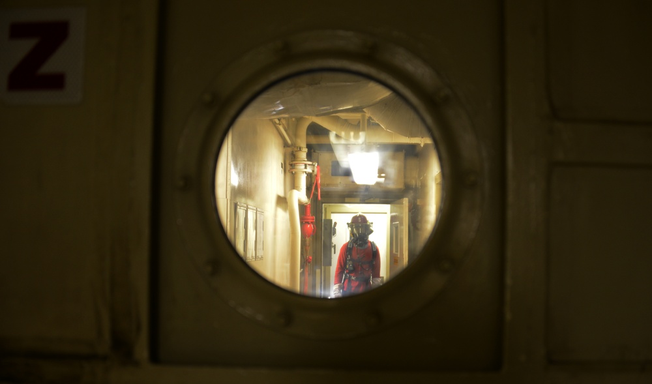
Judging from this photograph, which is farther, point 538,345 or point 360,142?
point 360,142

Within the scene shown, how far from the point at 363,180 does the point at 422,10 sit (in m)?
3.07

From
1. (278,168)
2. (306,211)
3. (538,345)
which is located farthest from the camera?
(306,211)

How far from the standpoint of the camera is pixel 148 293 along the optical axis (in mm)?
967

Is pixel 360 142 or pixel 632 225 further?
pixel 360 142

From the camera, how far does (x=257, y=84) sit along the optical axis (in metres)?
1.01

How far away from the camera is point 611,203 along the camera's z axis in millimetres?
970

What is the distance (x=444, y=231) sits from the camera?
38.3 inches

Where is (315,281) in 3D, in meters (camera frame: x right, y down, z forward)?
(-0.14, 1.26, 6.46)

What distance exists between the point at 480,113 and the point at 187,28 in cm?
68

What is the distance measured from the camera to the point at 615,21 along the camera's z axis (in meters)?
1.01

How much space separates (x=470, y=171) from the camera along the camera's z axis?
0.97m

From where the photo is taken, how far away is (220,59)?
1.03m

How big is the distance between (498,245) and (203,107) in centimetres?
70

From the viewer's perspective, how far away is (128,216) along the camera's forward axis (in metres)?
0.97

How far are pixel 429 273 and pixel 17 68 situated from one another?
103 cm

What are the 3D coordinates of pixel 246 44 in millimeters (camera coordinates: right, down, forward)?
(-178, -328, 1031)

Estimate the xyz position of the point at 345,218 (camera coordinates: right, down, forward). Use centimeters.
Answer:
(27, 37, 642)

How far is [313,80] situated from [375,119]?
1.27 m

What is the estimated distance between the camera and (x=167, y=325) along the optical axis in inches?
39.4

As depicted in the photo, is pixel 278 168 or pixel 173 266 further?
pixel 278 168

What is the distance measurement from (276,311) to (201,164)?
36 centimetres

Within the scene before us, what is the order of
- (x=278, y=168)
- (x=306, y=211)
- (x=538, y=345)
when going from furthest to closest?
(x=306, y=211) > (x=278, y=168) > (x=538, y=345)
